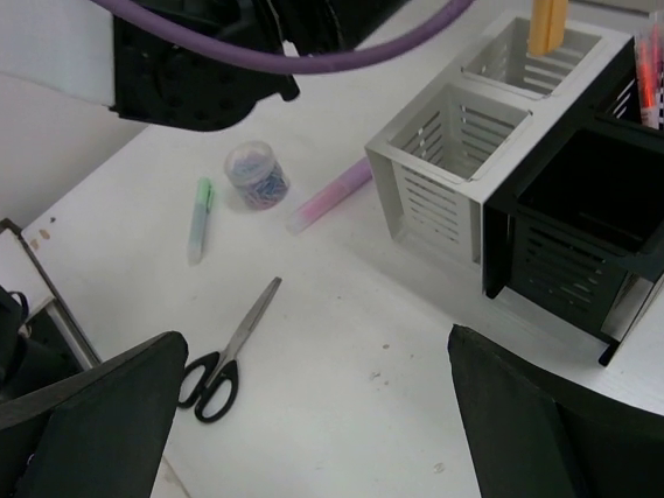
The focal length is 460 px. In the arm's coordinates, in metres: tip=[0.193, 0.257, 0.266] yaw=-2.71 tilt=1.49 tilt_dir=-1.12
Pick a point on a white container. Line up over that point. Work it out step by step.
White container: at (448, 151)
Going straight down, the gripper lands at: (419, 487)
Error right in the picture: about 0.068 m
Error up in the picture: about 0.265 m
Picture right, in the arm's axes = (cos(yaw), sin(yaw)) = (cos(-2.71), sin(-2.71)) = (-0.908, -0.418)
Picture up, in the arm's axes = (-sin(yaw), cos(yaw)) = (0.418, -0.908)
Move = error right * picture right + error up * picture up = 0.068 * (-0.908, -0.418) + 0.265 * (0.418, -0.908) = (0.049, -0.269) m
Goal = tip + move = (0.193, 0.257) + (0.049, -0.269) = (0.242, -0.012) m
Distance to move = sqrt(0.049^2 + (-0.269)^2) = 0.273 m
Lined up already (within 0.02 m)? 0.273 >= 0.02, so no
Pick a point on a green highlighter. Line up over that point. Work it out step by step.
Green highlighter: at (204, 197)
Going straight down, the gripper lands at: (419, 487)
Error right in the picture: about -0.215 m
Error up in the picture: about 0.331 m
Picture right, in the arm's axes = (cos(yaw), sin(yaw)) = (cos(-2.71), sin(-2.71)) = (-0.908, -0.418)
Picture up, in the arm's axes = (-sin(yaw), cos(yaw)) = (0.418, -0.908)
Move = error right * picture right + error up * picture up = -0.215 * (-0.908, -0.418) + 0.331 * (0.418, -0.908) = (0.334, -0.211) m
Goal = tip + move = (0.193, 0.257) + (0.334, -0.211) = (0.527, 0.046) m
Distance to move = sqrt(0.334^2 + (-0.211)^2) = 0.395 m
Lined up already (within 0.02 m)? 0.395 >= 0.02, so no
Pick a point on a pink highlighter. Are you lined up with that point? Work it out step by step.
Pink highlighter: at (357, 174)
Going straight down, the gripper lands at: (419, 487)
Error right in the picture: about -0.026 m
Error up in the picture: about 0.311 m
Picture right, in the arm's axes = (cos(yaw), sin(yaw)) = (cos(-2.71), sin(-2.71)) = (-0.908, -0.418)
Picture up, in the arm's axes = (-sin(yaw), cos(yaw)) = (0.418, -0.908)
Move = error right * picture right + error up * picture up = -0.026 * (-0.908, -0.418) + 0.311 * (0.418, -0.908) = (0.154, -0.272) m
Goal = tip + move = (0.193, 0.257) + (0.154, -0.272) = (0.347, -0.015) m
Distance to move = sqrt(0.154^2 + (-0.272)^2) = 0.313 m
Lined up (within 0.02 m)? 0.313 >= 0.02, so no
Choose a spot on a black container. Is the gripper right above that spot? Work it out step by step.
Black container: at (593, 186)
Going straight down, the gripper lands at: (419, 487)
Error right in the picture: about 0.161 m
Error up in the picture: about 0.177 m
Picture right, in the arm's axes = (cos(yaw), sin(yaw)) = (cos(-2.71), sin(-2.71)) = (-0.908, -0.418)
Picture up, in the arm's axes = (-sin(yaw), cos(yaw)) = (0.418, -0.908)
Move = error right * picture right + error up * picture up = 0.161 * (-0.908, -0.418) + 0.177 * (0.418, -0.908) = (-0.072, -0.228) m
Goal = tip + move = (0.193, 0.257) + (-0.072, -0.228) = (0.121, 0.029) m
Distance to move = sqrt((-0.072)^2 + (-0.228)^2) = 0.239 m
Lined up (within 0.02 m)? 0.239 >= 0.02, so no
